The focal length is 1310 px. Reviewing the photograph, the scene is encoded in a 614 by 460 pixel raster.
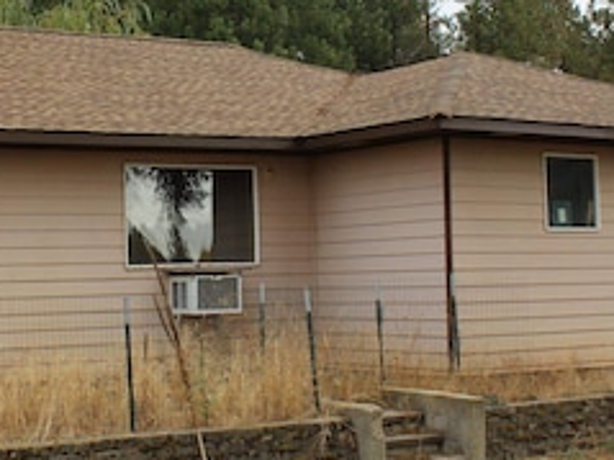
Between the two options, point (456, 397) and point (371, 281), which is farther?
point (371, 281)

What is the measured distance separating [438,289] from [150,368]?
3.52 m

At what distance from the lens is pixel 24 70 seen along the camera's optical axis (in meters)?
13.4

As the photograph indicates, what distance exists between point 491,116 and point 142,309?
3728 mm

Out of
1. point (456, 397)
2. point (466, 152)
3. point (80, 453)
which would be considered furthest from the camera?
point (466, 152)

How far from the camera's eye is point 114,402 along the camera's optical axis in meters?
9.08

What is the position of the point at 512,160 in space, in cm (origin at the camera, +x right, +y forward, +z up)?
(191, 1269, 66)

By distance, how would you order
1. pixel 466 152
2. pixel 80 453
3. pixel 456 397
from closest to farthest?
pixel 80 453 < pixel 456 397 < pixel 466 152

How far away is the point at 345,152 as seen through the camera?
13.3 m

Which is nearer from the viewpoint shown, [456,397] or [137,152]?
[456,397]

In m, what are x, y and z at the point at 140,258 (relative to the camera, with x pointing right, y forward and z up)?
(-1.62, 12.69, -0.28)

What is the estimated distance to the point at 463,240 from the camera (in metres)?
12.2

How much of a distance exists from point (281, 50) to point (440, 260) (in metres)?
25.1

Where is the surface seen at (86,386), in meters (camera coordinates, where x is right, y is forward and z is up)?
(-1.54, 9.12, -1.10)

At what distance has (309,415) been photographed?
31.9ft

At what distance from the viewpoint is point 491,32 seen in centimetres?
4339

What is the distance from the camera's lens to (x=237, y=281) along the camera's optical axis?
12.6m

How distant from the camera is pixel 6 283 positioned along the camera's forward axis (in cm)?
1189

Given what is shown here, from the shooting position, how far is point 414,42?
4465 centimetres

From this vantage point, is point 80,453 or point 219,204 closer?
point 80,453

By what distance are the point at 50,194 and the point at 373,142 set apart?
3130mm

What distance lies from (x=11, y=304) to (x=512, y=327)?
15.2 feet

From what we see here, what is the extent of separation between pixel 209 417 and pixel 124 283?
361 centimetres
